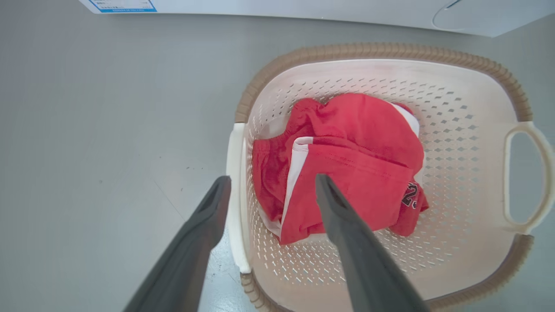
Is point [358, 172] more distant from the camera than 11 centimeters? Reply YES or NO.
Answer: YES
Is the laundry basket near [382, 49] more distant from the camera than 8 centimeters? Reply YES or NO.
Answer: YES
Is point [217, 155] more distant from the camera than 14 centimeters? Reply YES or NO.
Answer: YES
Is the red garment near [360, 165] more distant from the camera than 60 centimeters? Reply YES or NO.
Answer: NO
Is point [328, 25] more distant from the camera than 40 centimeters? Reply YES or NO.
Answer: NO
Is point [315, 242] more distant from the camera than 70 centimeters? Reply YES or NO.
Answer: NO
How far does the camera sit from point [85, 278]? Tell me briefly.
Answer: Maybe 31.2 centimeters.
Tell me the distance between the camera and point [491, 82]. Tell me briefly.
Answer: I'd say 20.8 centimeters.
